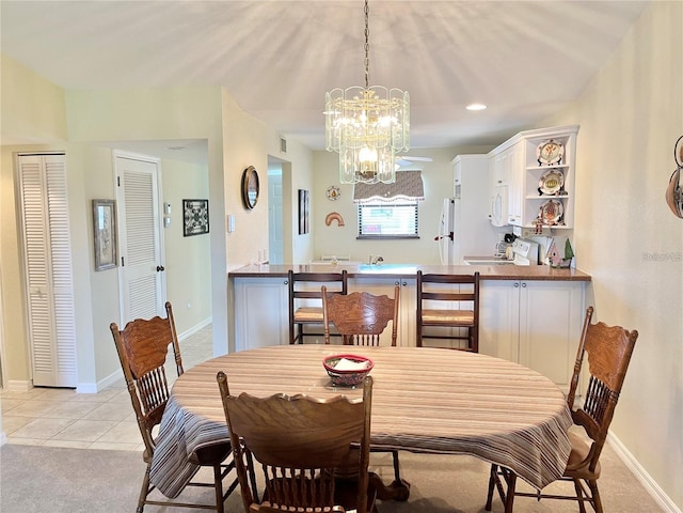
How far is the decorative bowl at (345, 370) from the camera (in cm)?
211.1
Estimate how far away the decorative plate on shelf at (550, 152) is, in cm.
412.9
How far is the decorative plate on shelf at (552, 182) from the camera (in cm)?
416.0
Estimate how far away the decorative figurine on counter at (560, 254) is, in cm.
400.0
